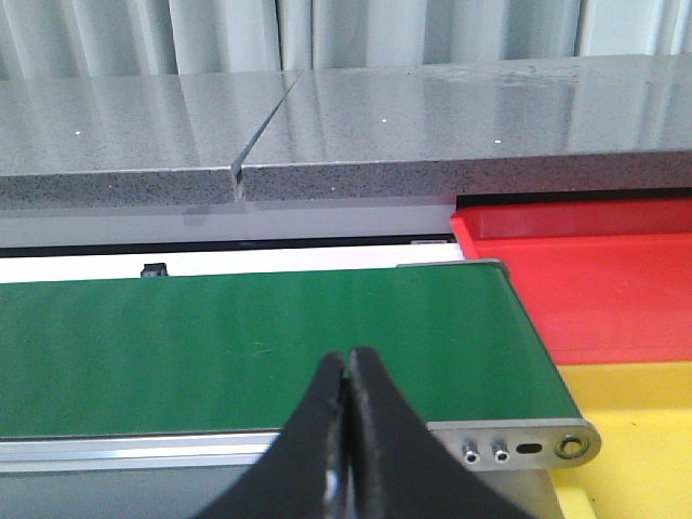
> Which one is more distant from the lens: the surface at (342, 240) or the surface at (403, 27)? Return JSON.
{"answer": "surface at (403, 27)"}
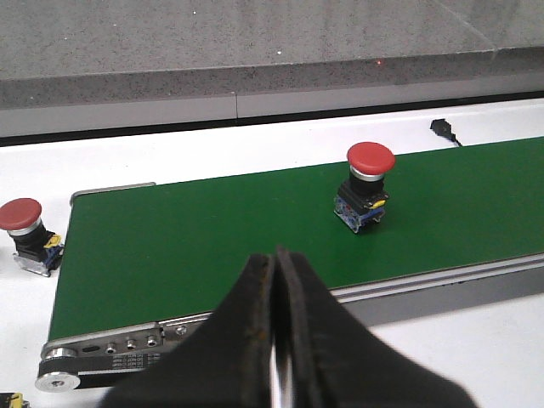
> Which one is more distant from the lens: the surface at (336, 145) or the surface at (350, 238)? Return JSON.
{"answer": "surface at (336, 145)"}
